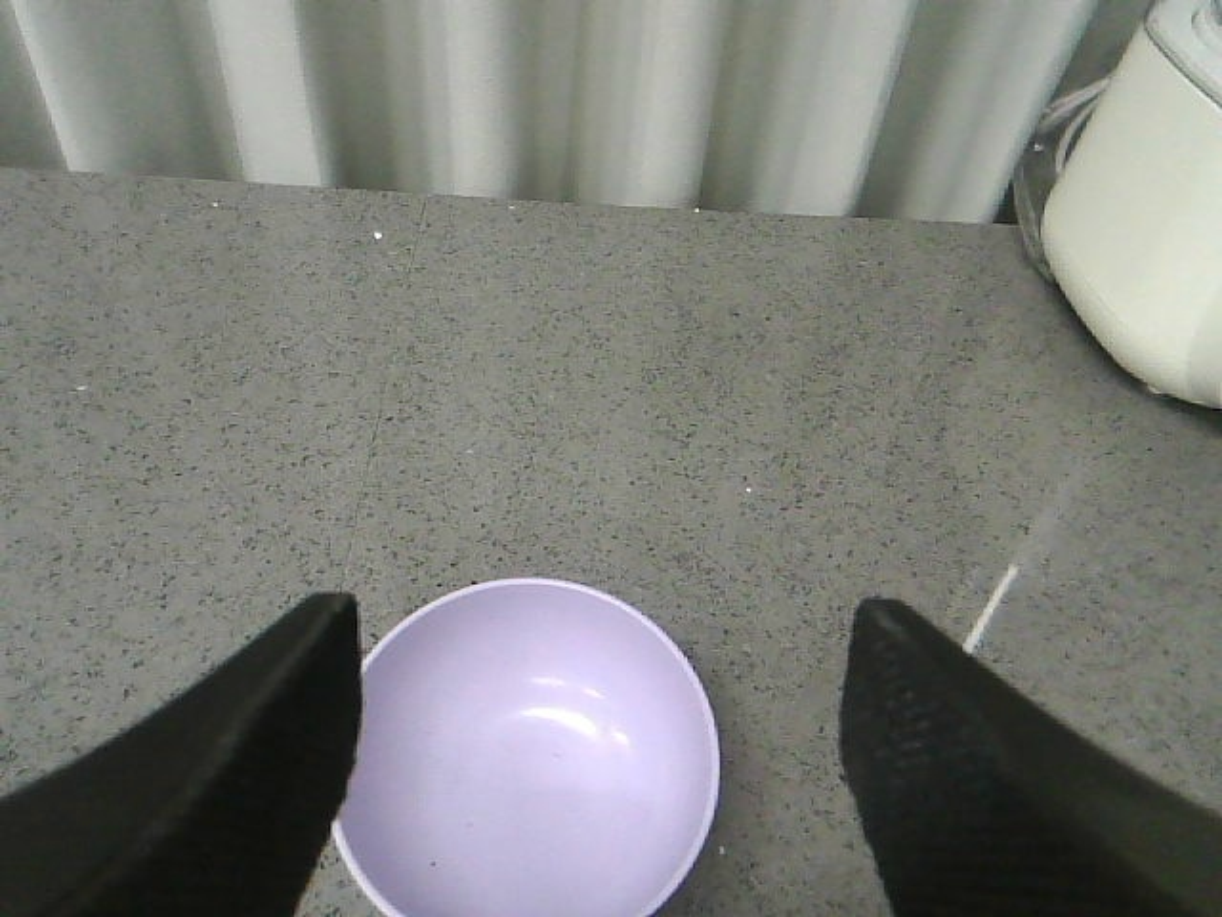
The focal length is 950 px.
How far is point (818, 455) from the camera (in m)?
0.515
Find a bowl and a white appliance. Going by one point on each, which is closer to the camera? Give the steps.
Bowl: pixel (537, 772), depth ≈ 36.9 cm
White appliance: pixel (1131, 234), depth ≈ 52.8 cm
Compare the depths: 36.9 < 52.8
Closer: bowl
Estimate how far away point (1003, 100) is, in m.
0.642
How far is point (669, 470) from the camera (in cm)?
49.8
